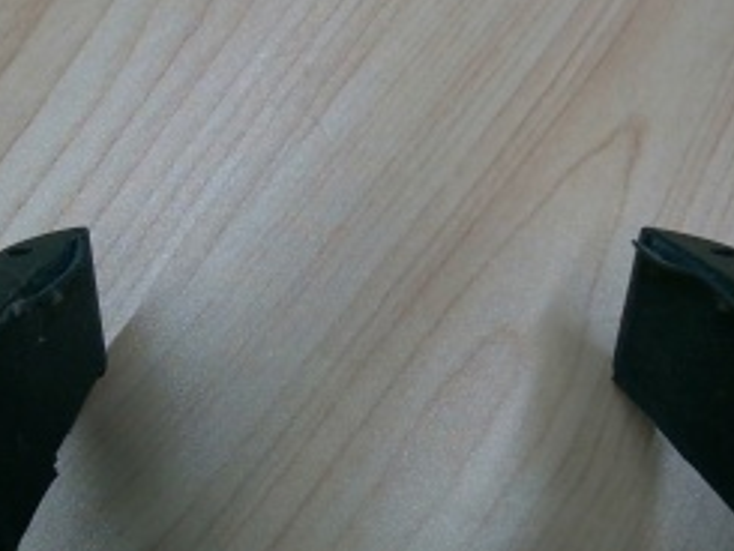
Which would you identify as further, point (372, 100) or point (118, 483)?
point (372, 100)

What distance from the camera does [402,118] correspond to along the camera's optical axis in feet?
0.399

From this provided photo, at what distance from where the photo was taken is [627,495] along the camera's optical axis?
0.315 feet

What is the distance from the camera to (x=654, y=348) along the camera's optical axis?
8.7cm

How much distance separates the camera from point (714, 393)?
79 mm

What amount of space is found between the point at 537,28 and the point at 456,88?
23 millimetres

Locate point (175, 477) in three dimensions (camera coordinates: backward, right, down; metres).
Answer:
(-0.092, -0.028, 0.029)

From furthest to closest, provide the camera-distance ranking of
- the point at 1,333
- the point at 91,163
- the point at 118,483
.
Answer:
1. the point at 91,163
2. the point at 118,483
3. the point at 1,333

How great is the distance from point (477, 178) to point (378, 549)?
6.4 centimetres

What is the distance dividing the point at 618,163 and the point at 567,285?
0.027m

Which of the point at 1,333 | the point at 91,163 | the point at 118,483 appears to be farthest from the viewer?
the point at 91,163

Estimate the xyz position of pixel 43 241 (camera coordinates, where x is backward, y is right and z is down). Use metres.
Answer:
(-0.084, -0.043, -0.005)

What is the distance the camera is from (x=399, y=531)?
0.091 meters

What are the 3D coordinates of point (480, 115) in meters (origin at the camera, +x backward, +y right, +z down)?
(-0.123, 0.021, -0.030)

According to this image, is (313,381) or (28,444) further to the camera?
(313,381)

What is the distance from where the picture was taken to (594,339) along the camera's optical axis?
0.347 feet

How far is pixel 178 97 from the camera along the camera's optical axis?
0.394 ft

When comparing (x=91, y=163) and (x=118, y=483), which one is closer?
(x=118, y=483)

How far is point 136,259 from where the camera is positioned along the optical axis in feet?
0.346

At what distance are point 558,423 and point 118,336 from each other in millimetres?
69

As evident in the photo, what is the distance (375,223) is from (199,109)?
0.040m

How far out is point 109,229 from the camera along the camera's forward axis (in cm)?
10.8

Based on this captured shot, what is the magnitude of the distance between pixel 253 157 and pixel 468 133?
0.040 m
